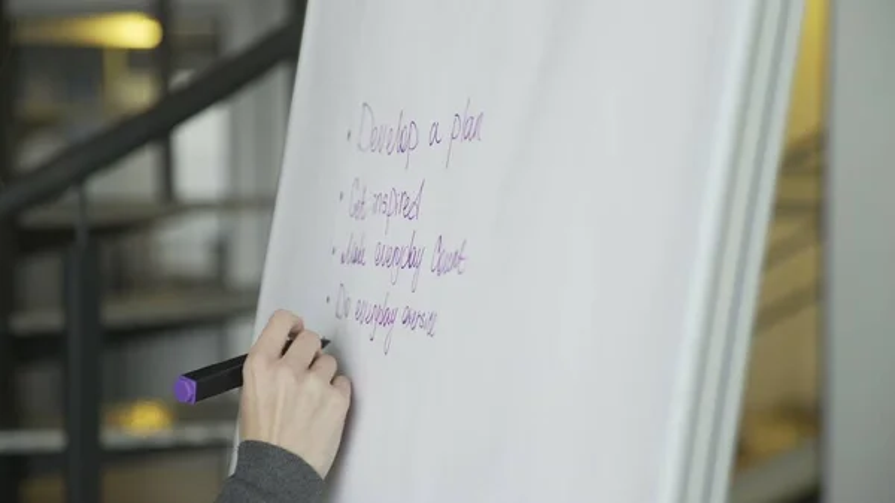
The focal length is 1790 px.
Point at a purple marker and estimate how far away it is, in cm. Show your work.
Position in the image: (215, 378)
Edges: (175, 394), (328, 339)
Size in pixels = √((328 − 175)² + (394 − 339)²) = 163 px
Actual size ≈ 12.5 cm
Distance = focal length × actual size ÷ size in pixels = 1790 × 12.5 ÷ 163 = 137.3 cm
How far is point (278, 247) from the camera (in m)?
1.553
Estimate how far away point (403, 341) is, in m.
1.320
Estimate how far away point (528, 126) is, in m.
1.220
